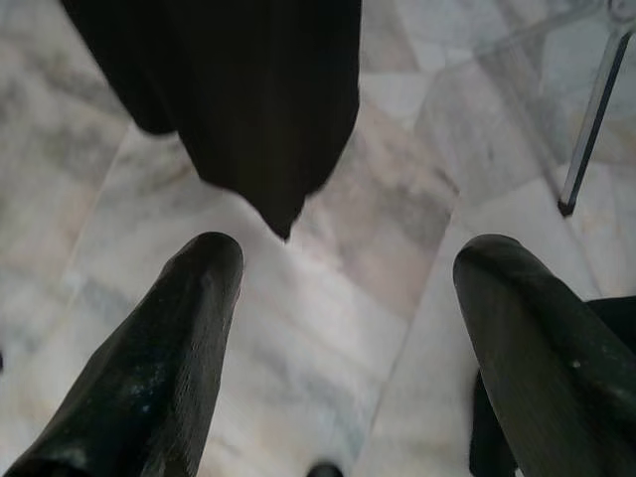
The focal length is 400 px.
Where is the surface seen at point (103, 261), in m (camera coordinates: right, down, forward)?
(-0.376, 0.039, 0.683)

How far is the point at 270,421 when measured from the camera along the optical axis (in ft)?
2.038

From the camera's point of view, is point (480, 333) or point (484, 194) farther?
point (484, 194)

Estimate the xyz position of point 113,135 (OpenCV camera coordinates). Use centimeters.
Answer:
(-40.5, -20.3, 77.0)

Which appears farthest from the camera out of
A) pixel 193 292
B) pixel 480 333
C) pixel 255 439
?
pixel 255 439

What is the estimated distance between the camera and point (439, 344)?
690mm

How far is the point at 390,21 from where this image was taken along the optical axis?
0.928m

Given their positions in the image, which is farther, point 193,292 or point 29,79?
point 29,79

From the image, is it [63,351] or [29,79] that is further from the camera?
[29,79]

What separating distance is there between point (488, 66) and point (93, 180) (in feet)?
2.887

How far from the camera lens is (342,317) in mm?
688

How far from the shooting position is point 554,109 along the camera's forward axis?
2.921 ft

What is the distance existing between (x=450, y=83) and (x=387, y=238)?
1.342ft

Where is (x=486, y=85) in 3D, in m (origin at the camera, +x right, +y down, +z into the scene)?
(0.376, -0.348, 0.893)

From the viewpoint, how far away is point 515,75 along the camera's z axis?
911 mm

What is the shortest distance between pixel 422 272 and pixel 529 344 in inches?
26.76

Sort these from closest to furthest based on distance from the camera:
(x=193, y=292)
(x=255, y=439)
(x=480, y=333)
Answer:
(x=193, y=292) → (x=480, y=333) → (x=255, y=439)

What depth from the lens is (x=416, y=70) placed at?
2.919 feet

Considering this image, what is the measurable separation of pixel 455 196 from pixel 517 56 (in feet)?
1.375

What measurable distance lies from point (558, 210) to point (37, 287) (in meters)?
0.985

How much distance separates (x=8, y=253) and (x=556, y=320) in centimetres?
83.6

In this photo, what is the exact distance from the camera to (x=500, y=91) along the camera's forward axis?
0.892 metres

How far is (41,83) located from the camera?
2.658 feet
